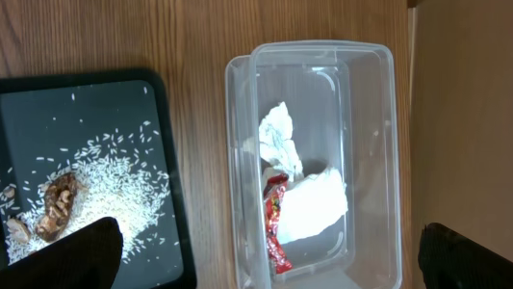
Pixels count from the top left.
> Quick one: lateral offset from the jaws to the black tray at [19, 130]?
left by 0.260 m
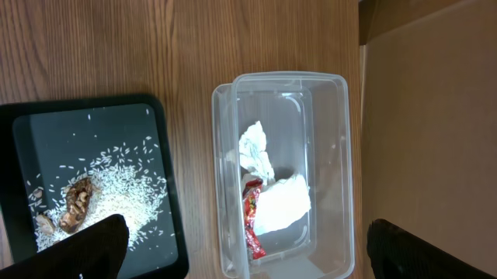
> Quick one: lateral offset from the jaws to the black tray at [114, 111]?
left by 0.188 m
